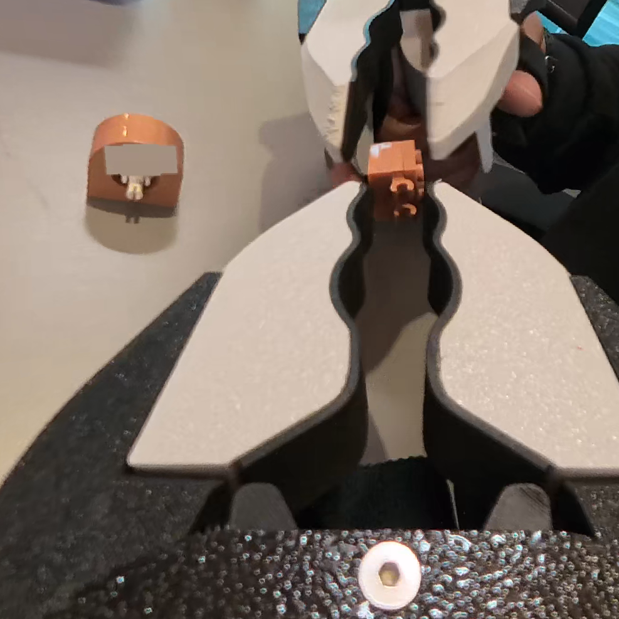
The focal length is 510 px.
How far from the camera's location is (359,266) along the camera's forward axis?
0.103 meters

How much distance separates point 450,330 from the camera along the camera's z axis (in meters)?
0.080

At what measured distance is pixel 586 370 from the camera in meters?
0.071

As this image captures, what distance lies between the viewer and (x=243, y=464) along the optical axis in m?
0.069

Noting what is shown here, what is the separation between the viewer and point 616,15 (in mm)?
3199

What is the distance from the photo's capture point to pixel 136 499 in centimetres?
6.8

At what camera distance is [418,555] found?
0.054m

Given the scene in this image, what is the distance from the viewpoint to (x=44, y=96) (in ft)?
0.749
